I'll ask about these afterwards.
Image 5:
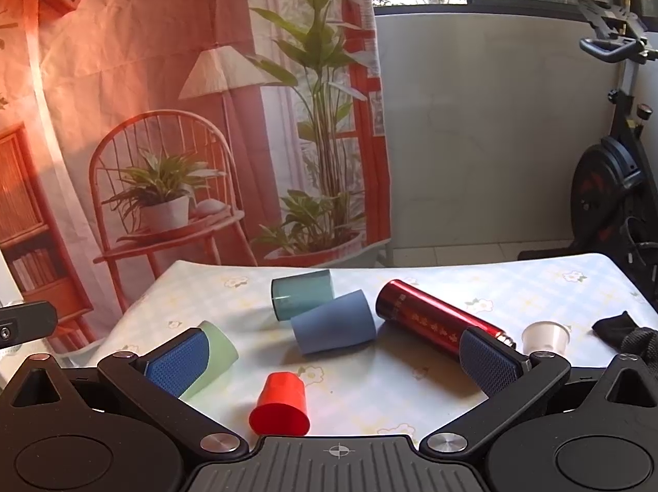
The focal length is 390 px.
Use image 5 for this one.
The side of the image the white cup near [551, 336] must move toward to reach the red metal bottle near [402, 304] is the left.
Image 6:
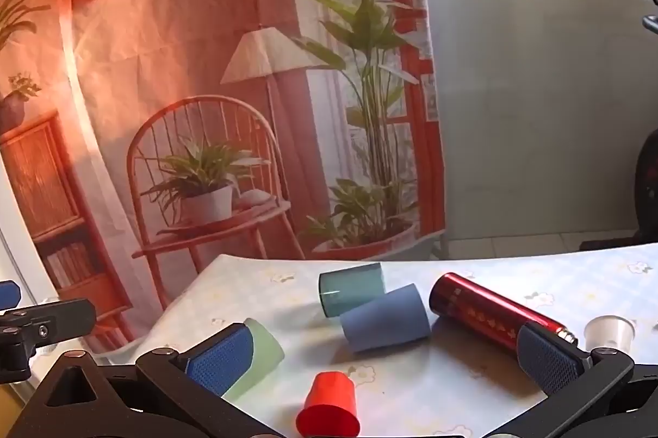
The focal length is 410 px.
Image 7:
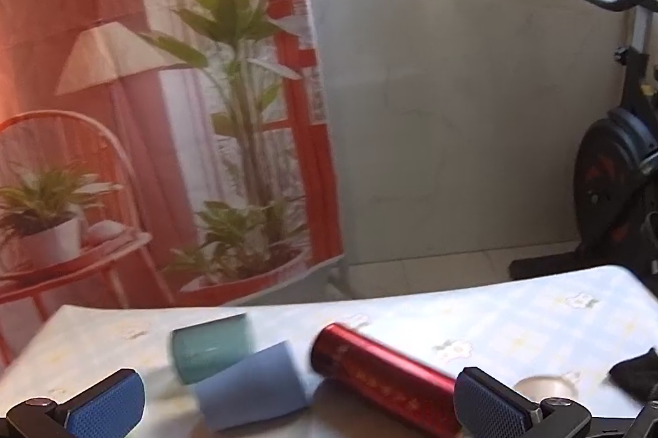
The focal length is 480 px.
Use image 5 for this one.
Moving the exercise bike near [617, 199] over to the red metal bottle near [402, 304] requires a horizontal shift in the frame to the left.
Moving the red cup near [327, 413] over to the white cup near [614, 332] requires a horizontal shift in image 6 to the right.
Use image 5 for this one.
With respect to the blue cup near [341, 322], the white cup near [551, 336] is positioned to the right in the frame.
